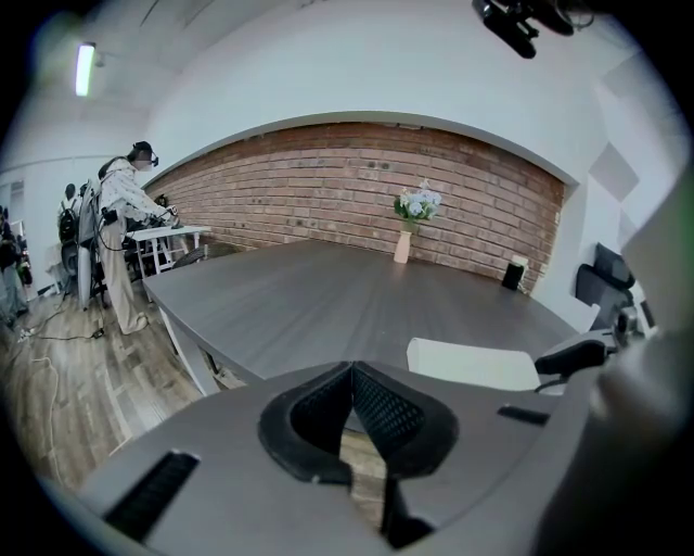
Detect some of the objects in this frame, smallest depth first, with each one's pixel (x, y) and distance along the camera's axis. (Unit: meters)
- white flower bouquet: [421, 204]; 0.522 m
- pink flower vase: [402, 249]; 0.666 m
- black office chair: [205, 252]; 0.855 m

